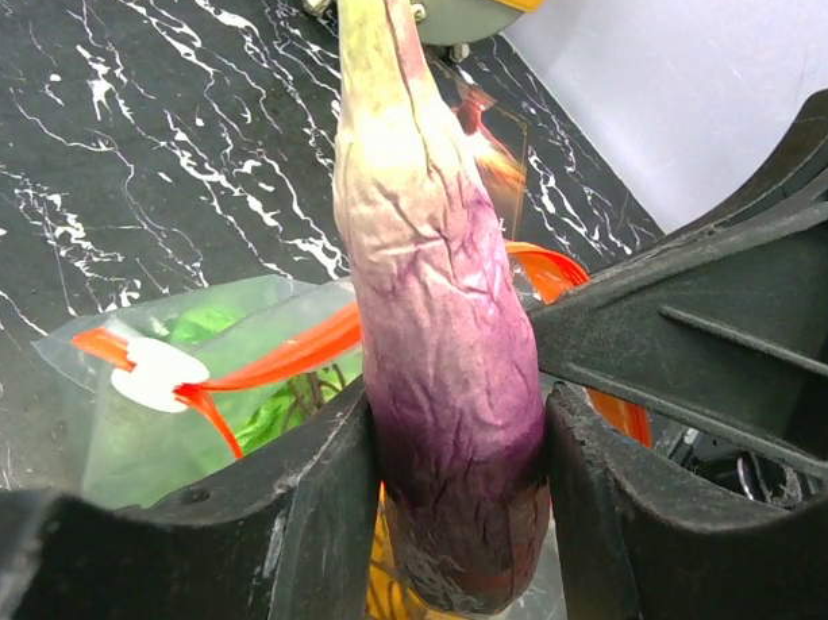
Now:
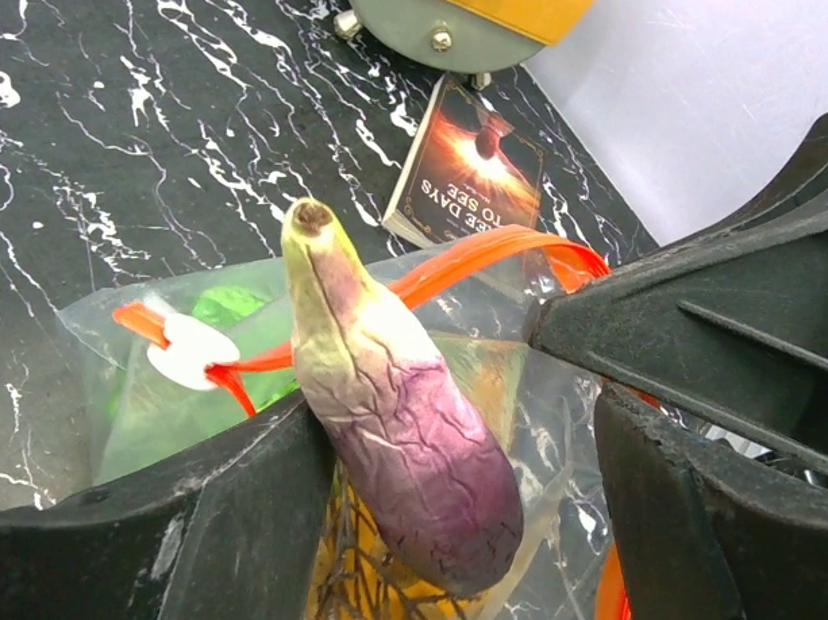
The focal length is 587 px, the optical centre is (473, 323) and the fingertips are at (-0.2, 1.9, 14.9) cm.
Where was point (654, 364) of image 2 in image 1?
[636, 371]
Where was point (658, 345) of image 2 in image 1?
[640, 352]
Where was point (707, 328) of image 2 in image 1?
[689, 333]
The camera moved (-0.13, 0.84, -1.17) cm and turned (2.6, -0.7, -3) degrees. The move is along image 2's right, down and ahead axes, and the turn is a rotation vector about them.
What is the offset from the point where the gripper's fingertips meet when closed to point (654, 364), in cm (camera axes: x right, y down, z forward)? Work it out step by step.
Same point in image 1: (636, 371)
Lens distortion: small
Corrected for the turn = (636, 371) rotated by (-2.6, 0.7, 3) degrees = (641, 407)
Parallax in y = 407 - 364 = 43 px
Pixels from centre = 407 - 323 = 84 px
Depth = (focal length · move down - pixels from centre · move ahead) / parallax = (587 · 0.84 - 84 · (-1.17)) / 43 = (493.08 - (-98.28)) / 43 = 591.36 / 43 = 13.8 cm
Right of the camera = (x - centre x) · depth / focal length = (654 - 473) · 13.8 / 587 = 4.3 cm
Down from the camera = (y - centre y) · depth / focal length = (364 - 323) · 13.8 / 587 = 1.0 cm
From the fingertips = (right, down, depth) - fingertips = (4.3, 1.0, 13.8) - (-0.2, 1.9, 14.9) = (4.5, -0.9, -1.1) cm
Would closing now pinch that exact spot? maybe
